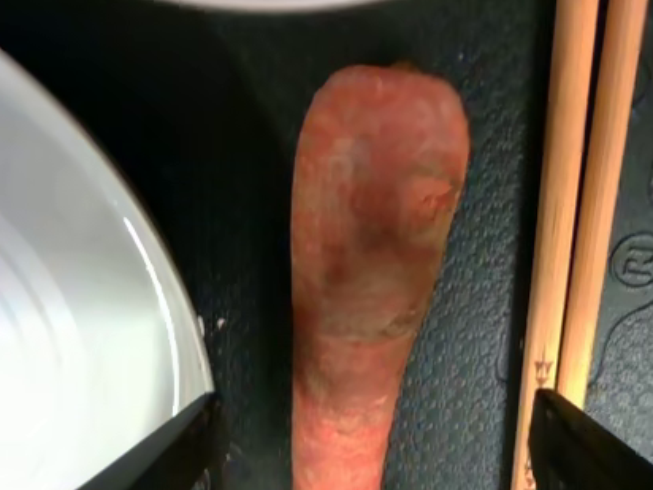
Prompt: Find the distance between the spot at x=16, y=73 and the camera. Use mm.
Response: It's 102 mm away.

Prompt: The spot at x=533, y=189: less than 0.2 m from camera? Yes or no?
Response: yes

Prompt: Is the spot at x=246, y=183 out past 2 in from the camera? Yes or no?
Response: yes

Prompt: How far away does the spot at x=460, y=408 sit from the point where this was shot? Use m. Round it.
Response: Its depth is about 0.13 m.

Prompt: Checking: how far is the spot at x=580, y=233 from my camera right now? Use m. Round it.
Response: The depth is 0.11 m.

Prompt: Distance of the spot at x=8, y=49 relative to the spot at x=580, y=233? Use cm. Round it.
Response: That's roughly 13 cm.

